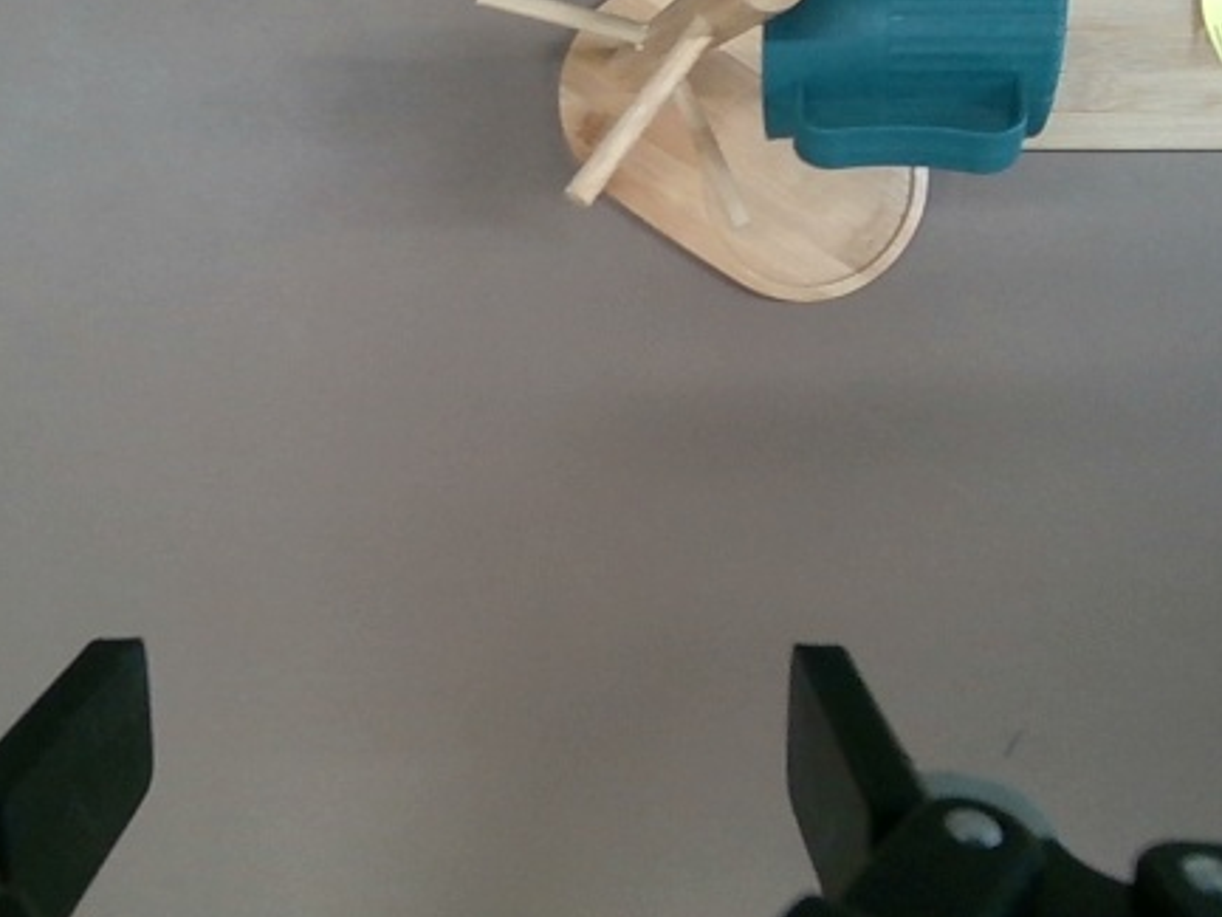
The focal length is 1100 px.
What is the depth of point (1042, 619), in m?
0.65
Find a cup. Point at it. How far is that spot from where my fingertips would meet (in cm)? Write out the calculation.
Where the fingertips would meet: pixel (468, 710), depth ~ 16.4 cm
Cup: pixel (918, 46), depth ~ 35.4 cm
Ahead = object depth - fingertip depth = 35.4 - 16.4 = 19.0 cm
Right of the fingertips ~ 13.4 cm
Down from the fingertips ~ -14.4 cm
Straight-line distance = sqrt(ahead**2 + right**2 + down**2) = sqrt(19.0**2 + 13.4**2 + (-14.4)**2) = 27.3 cm
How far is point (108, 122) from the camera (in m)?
0.59
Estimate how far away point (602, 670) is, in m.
0.64
